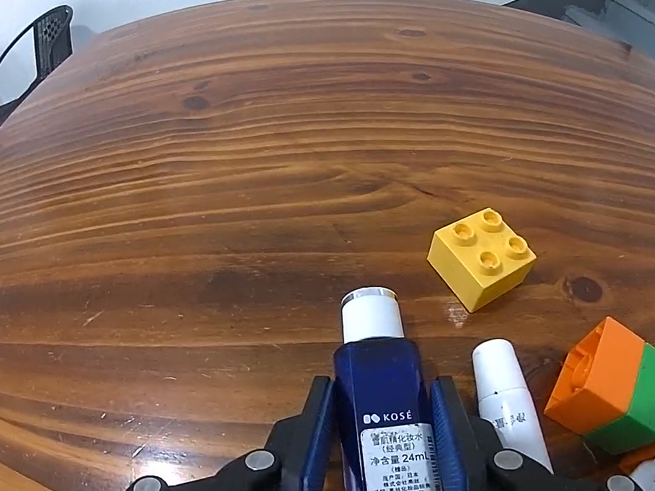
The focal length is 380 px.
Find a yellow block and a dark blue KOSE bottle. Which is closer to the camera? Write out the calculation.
Yellow block: pixel (476, 255), depth ≈ 14.0 cm
Dark blue KOSE bottle: pixel (383, 408), depth ≈ 10.6 cm
Comparison: 10.6 < 14.0
Closer to the camera: dark blue KOSE bottle
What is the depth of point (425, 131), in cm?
22.0
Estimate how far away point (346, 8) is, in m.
0.370
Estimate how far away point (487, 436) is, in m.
0.090
